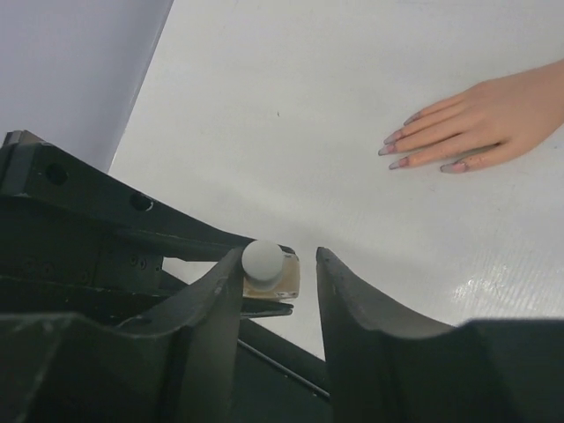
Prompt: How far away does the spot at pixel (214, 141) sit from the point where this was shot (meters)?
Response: I'd say 0.517 m.

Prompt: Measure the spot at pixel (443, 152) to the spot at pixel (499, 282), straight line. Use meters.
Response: ~0.142 m

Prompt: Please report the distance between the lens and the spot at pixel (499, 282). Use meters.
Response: About 0.339 m.

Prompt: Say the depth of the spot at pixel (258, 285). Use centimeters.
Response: It's 13.8 cm away.

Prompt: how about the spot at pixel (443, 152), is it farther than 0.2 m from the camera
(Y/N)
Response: Y

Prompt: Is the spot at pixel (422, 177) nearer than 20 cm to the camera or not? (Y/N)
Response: N

